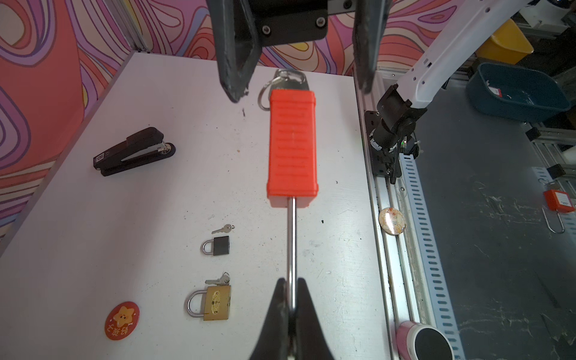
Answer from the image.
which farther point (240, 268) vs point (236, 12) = Point (240, 268)
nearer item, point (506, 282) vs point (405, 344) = Point (405, 344)
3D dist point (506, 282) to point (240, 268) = 53.5 centimetres
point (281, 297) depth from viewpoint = 7.9 centimetres
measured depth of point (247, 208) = 44.0 centimetres
